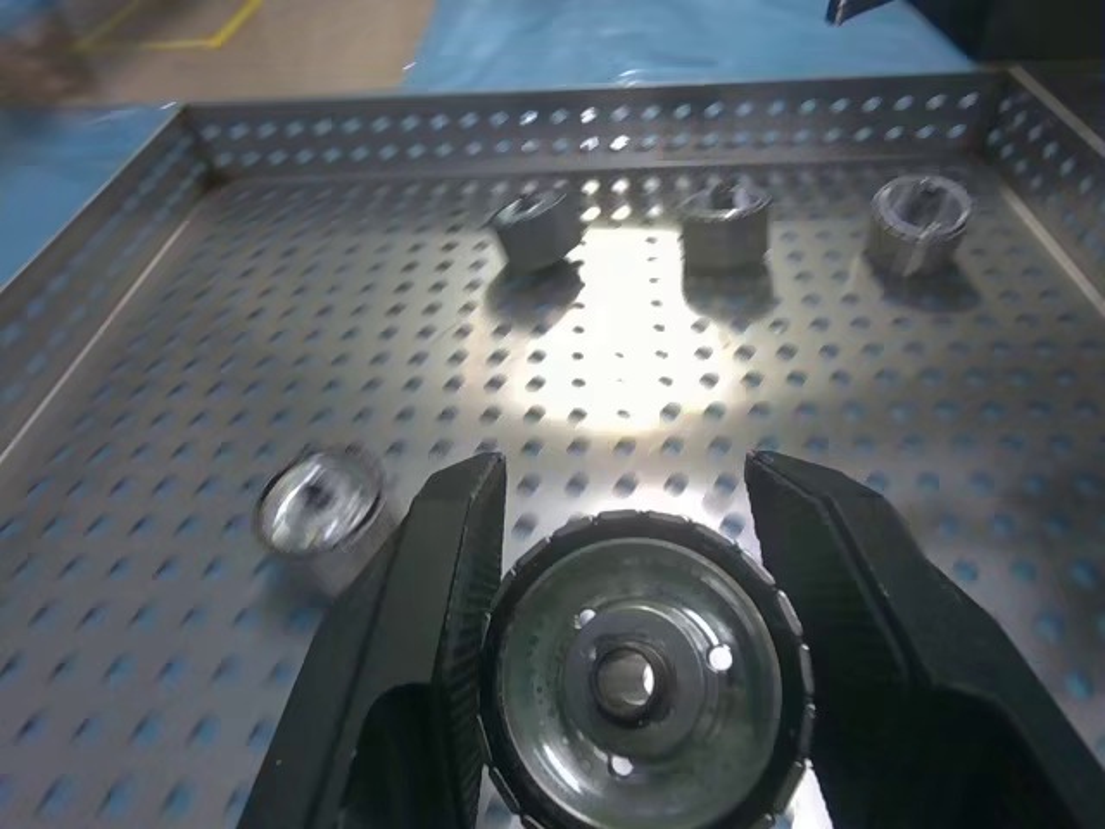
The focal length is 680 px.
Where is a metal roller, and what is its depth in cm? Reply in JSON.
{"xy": [919, 211], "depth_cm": 27.0}
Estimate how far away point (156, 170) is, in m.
0.33
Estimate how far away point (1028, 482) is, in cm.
19.8
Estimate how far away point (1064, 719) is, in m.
0.06
